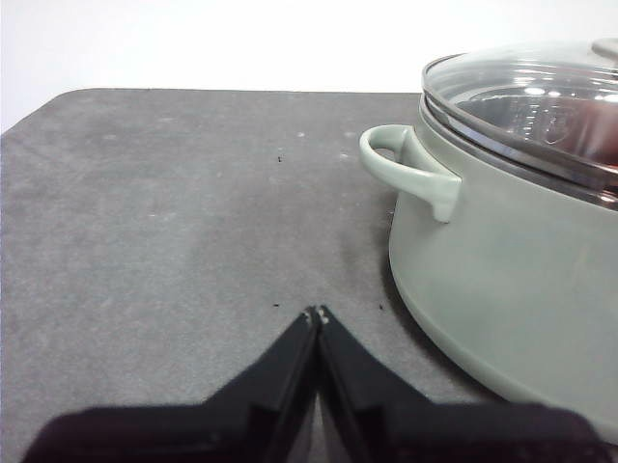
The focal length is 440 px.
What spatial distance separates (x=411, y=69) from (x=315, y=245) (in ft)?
1.66

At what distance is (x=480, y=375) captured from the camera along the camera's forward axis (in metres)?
0.23

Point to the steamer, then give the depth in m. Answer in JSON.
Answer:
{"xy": [512, 269], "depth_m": 0.192}

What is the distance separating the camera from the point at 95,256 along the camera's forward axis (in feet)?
1.13

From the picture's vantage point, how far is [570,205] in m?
0.17

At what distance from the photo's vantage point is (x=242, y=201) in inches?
16.63

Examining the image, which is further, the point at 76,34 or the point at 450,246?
the point at 76,34

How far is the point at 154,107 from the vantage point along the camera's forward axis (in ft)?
2.14

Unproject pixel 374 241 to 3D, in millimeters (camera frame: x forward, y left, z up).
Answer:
(371, -49, -8)

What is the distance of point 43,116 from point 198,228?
39.1 cm

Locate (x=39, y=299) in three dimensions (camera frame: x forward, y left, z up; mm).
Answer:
(302, 190, -46)

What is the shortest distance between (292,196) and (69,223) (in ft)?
0.65

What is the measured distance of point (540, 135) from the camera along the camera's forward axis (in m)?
0.33

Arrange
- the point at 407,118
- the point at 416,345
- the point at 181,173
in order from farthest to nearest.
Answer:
the point at 407,118 > the point at 181,173 > the point at 416,345

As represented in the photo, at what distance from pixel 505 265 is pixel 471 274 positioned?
0.02 metres

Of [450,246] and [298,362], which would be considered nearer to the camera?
[298,362]

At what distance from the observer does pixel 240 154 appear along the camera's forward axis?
51.6 cm

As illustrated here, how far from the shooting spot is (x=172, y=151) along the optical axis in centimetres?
51.7
